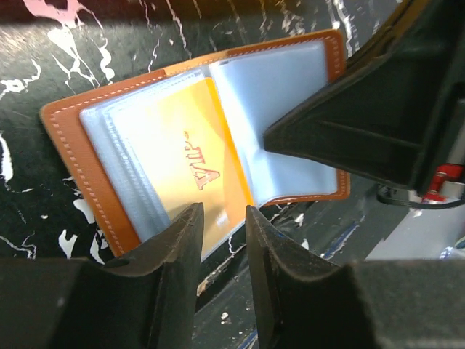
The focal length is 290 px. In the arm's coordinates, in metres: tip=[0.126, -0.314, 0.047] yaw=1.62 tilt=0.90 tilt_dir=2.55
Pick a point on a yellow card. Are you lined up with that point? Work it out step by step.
Yellow card: at (194, 166)
Where the gripper would land if lowered straight down: (208, 204)
Offset right in the picture ≈ -0.008 m
Offset up in the picture ≈ 0.022 m
Picture right, in the arm's axes = (cos(yaw), sin(yaw)) = (cos(1.62), sin(1.62)) = (-0.049, 0.999)
Picture up, in the arm's axes = (-sin(yaw), cos(yaw)) = (-0.999, -0.049)
Move = offset right × picture right + offset up × picture up = -0.008 × (-0.049, 0.999) + 0.022 × (-0.999, -0.049) = (-0.022, -0.009) m
Target = tip + move = (0.126, -0.314) + (-0.022, -0.009) = (0.104, -0.323) m
Length of the move = √((-0.022)² + (-0.009)²) = 0.024 m
Lined up (within 0.02 m)? 0.024 ≥ 0.02, so no
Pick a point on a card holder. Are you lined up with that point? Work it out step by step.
Card holder: at (262, 79)
Where the gripper would land if lowered straight down: (208, 204)
Offset right in the picture ≈ 0.030 m
Offset up in the picture ≈ 0.070 m
Picture right, in the arm's axes = (cos(yaw), sin(yaw)) = (cos(1.62), sin(1.62)) = (-0.049, 0.999)
Picture up, in the arm's axes = (-sin(yaw), cos(yaw)) = (-0.999, -0.049)
Move = offset right × picture right + offset up × picture up = 0.030 × (-0.049, 0.999) + 0.070 × (-0.999, -0.049) = (-0.071, 0.027) m
Target = tip + move = (0.126, -0.314) + (-0.071, 0.027) = (0.055, -0.287) m
Length of the move = √((-0.071)² + 0.027²) = 0.076 m
Lined up (within 0.02 m)? 0.076 ≥ 0.02, so no
